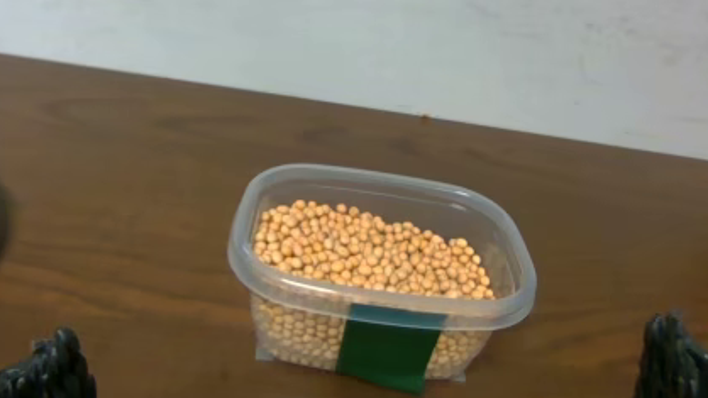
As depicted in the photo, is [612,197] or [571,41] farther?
[571,41]

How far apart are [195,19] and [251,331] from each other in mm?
373

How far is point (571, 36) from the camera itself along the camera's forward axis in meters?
0.568

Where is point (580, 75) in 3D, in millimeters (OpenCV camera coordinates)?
(244, -134, 591)

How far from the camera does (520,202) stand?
0.485 meters

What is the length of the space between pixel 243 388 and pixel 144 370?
5.2 cm

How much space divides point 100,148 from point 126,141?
0.073ft

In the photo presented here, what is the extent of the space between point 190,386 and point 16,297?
0.120 meters

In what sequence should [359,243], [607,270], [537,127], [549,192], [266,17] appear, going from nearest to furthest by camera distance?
[359,243] < [607,270] < [549,192] < [266,17] < [537,127]

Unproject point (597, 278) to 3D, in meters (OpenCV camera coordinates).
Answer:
(0.180, 0.059, 0.407)

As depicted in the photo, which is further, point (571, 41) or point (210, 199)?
point (571, 41)

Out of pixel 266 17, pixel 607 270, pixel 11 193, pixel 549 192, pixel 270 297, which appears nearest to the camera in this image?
pixel 270 297

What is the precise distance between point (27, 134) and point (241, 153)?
178mm

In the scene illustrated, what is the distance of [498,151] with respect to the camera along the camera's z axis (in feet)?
1.859

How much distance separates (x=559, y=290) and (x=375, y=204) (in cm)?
15.3

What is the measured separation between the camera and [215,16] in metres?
0.560

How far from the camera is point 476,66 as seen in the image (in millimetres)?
586

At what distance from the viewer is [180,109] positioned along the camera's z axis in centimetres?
54.0

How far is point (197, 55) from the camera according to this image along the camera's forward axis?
0.582 m

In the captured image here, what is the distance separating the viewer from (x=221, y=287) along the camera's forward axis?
0.341 meters

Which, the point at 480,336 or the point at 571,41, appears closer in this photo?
the point at 480,336

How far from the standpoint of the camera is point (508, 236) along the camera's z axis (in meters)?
0.320

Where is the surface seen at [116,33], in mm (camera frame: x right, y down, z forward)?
(-248, -173, 568)
